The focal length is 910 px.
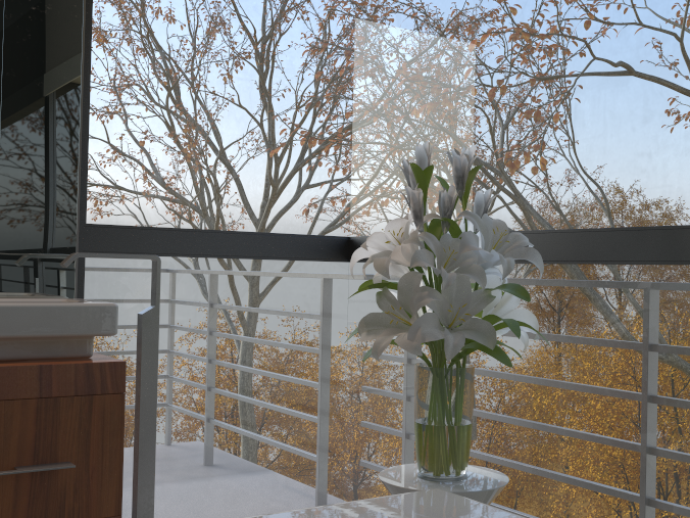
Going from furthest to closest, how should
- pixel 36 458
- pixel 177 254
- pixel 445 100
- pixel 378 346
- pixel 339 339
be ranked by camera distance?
pixel 445 100 → pixel 339 339 → pixel 177 254 → pixel 36 458 → pixel 378 346

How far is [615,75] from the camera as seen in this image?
11297mm

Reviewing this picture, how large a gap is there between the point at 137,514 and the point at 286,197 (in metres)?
3.56

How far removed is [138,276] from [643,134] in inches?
114

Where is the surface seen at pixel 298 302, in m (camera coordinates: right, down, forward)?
(-0.30, 0.28, 5.87)

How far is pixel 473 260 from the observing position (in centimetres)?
200

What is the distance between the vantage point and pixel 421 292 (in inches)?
77.3

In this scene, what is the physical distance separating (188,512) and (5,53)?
5660mm

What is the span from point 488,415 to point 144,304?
9.43 ft

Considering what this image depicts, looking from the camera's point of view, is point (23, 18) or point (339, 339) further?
point (339, 339)

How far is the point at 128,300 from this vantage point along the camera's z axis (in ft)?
28.3

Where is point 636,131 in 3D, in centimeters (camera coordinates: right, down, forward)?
(137, -60, 418)

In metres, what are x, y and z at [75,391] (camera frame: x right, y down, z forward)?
(-0.68, 0.33, 2.34)

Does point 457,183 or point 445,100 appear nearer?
point 457,183

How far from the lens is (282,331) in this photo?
573cm

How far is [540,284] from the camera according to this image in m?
6.57

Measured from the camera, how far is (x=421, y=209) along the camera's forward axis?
2.04 meters

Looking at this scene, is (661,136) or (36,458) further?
(661,136)

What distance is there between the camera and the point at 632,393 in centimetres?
568

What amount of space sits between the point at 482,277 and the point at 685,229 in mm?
521

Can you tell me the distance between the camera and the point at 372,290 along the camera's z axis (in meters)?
5.74

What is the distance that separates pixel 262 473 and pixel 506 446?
52.4 m

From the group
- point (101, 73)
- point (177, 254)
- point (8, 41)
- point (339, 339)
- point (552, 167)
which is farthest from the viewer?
point (339, 339)
